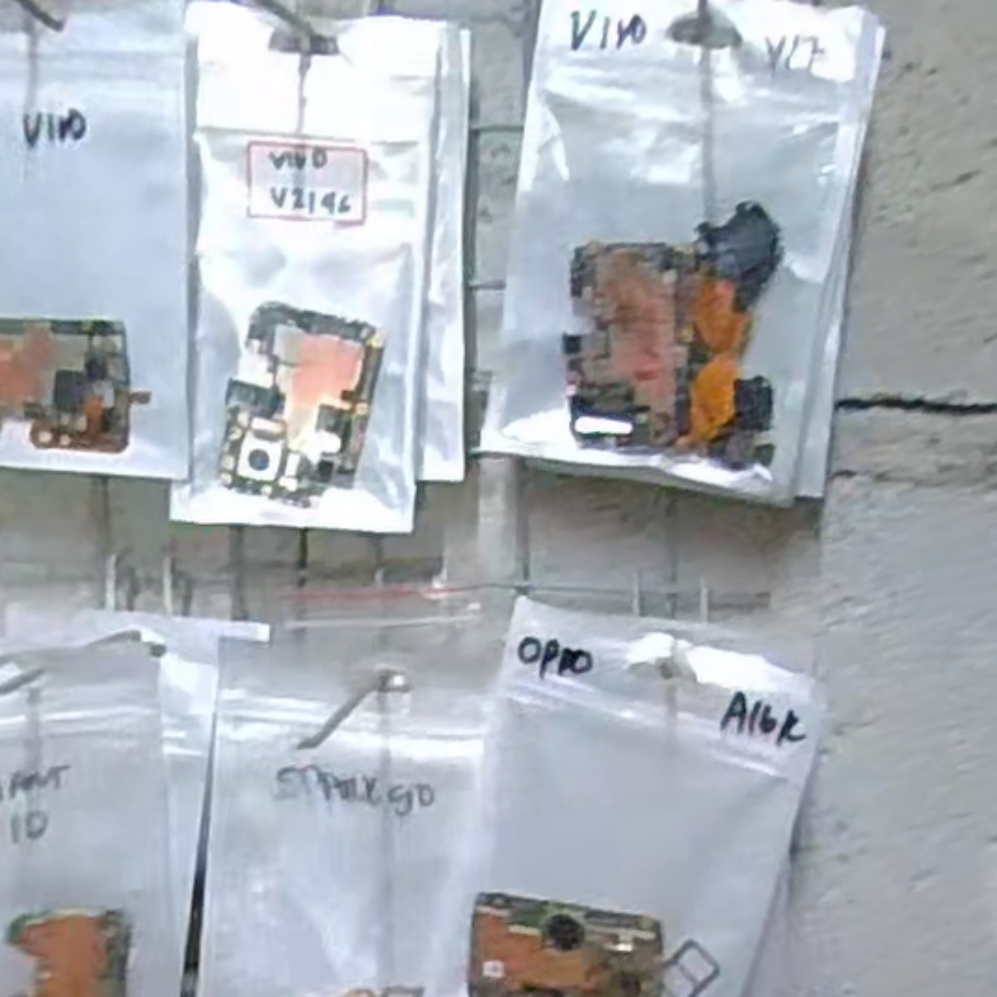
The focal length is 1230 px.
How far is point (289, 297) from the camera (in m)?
0.405
